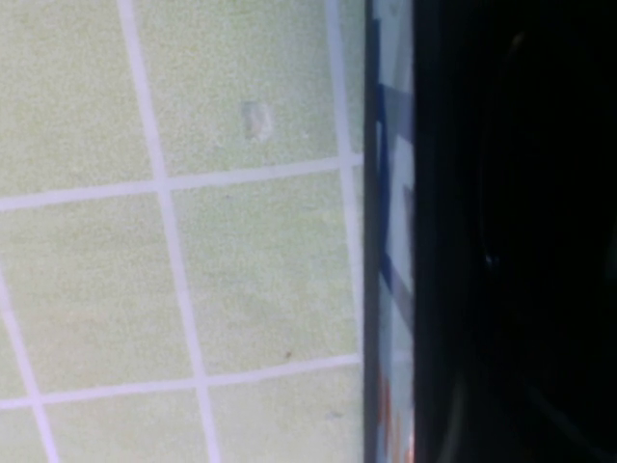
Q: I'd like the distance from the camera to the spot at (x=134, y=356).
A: Somewhere near 13.5 centimetres.
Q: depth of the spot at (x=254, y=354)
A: It's about 13.6 centimetres away.
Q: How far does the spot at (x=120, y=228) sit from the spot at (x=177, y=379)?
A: Estimated: 3.8 centimetres.
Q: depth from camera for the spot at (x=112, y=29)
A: The depth is 11.4 centimetres.
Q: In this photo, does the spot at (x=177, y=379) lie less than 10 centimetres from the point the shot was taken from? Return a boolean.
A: false
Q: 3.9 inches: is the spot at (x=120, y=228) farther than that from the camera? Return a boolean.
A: true
